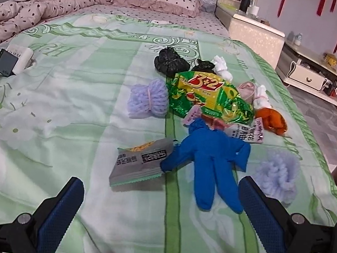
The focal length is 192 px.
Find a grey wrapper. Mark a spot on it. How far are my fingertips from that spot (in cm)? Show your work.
Where the fingertips would meet: pixel (161, 173), depth ≈ 13.1 cm
Grey wrapper: pixel (140, 162), depth ≈ 19.1 cm
Forward = object depth - fingertip depth = 19.1 - 13.1 = 6.0 cm
Right of the fingertips ≈ -2.1 cm
Down from the fingertips ≈ 0.5 cm
Straight-line distance = √(forward² + right² + down²) = √(6.0² + (-2.1)² + 0.5²) = 6.4 cm
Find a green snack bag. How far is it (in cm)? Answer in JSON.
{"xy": [207, 97], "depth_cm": 36.0}
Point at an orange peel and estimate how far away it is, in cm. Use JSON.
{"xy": [273, 120], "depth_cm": 32.0}
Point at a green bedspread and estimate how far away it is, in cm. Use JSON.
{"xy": [67, 120], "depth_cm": 28.8}
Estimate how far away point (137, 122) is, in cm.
30.9
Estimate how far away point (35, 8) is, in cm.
82.3
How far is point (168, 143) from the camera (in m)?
0.189
